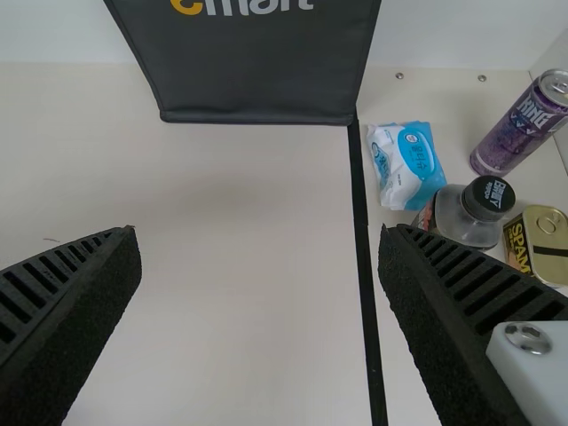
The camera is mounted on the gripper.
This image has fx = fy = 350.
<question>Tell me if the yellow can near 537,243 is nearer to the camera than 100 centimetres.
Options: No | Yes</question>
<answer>Yes</answer>
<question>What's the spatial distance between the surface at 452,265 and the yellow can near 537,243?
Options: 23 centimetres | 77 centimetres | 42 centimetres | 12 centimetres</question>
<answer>42 centimetres</answer>
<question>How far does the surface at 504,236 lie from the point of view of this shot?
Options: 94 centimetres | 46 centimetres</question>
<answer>46 centimetres</answer>
